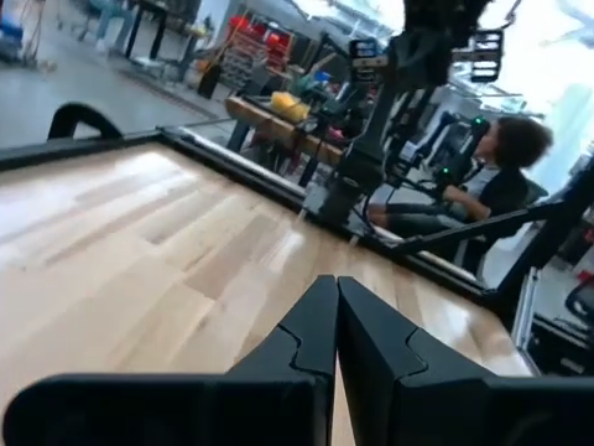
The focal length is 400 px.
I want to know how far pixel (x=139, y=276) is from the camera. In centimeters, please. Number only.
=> 36.9
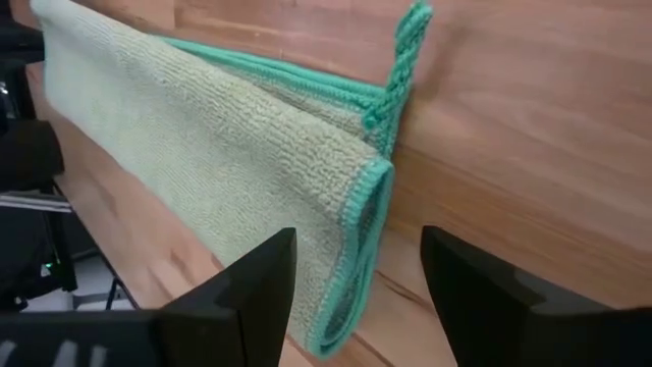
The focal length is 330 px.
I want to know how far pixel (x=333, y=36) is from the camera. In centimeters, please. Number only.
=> 11.7
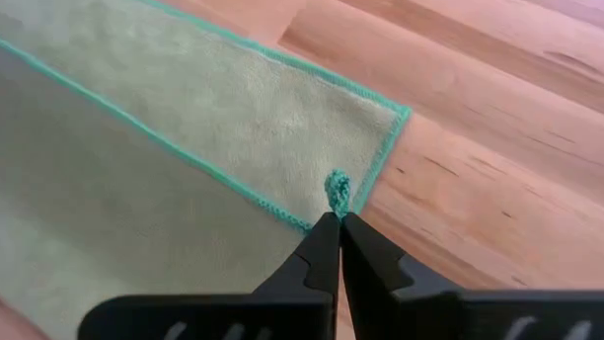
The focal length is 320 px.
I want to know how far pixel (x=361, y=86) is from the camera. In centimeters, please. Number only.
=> 19.4
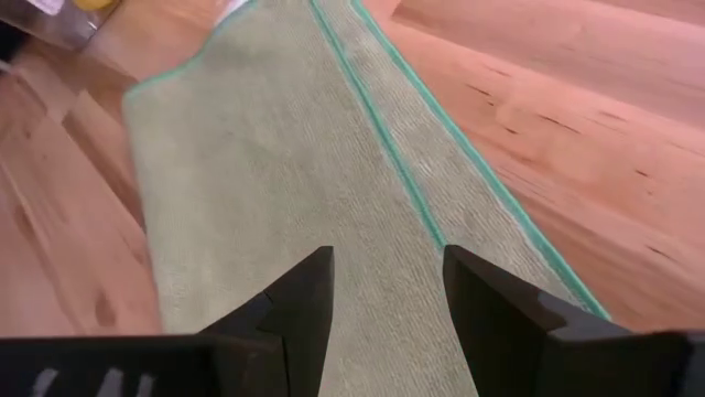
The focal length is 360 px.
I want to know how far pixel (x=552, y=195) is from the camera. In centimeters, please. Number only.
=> 16.7
